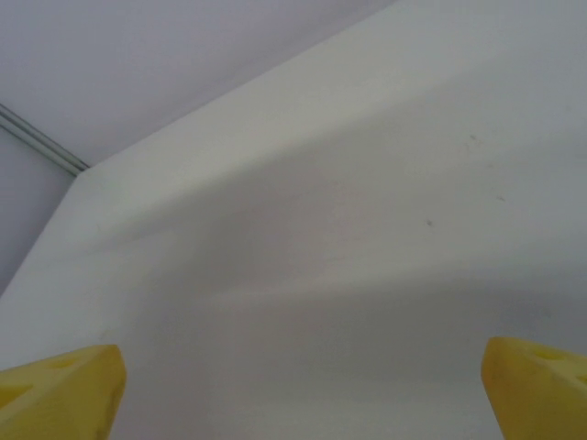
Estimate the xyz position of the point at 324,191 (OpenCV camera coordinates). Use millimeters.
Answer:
(25, -24, 306)

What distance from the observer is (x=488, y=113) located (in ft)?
0.842

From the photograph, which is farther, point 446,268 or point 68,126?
point 68,126

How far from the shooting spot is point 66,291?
0.472 metres

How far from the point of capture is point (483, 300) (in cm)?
18.9

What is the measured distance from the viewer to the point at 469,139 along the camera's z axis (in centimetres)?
25.3

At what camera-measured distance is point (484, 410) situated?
0.535ft

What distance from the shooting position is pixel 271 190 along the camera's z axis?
13.67 inches

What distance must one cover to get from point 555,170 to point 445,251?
78mm

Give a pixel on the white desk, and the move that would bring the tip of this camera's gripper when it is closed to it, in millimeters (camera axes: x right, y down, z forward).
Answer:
[321,275], offset (18, 4, 164)

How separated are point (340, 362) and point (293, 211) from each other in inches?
5.46

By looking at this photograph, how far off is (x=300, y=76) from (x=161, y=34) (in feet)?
0.749

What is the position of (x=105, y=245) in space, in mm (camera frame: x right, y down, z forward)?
(-260, 35, 487)

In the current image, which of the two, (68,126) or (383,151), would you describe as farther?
(68,126)

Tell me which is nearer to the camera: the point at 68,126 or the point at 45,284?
the point at 45,284

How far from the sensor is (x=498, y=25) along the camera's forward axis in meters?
0.303

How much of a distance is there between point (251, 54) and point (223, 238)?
1.035 feet

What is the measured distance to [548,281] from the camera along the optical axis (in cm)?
17.8
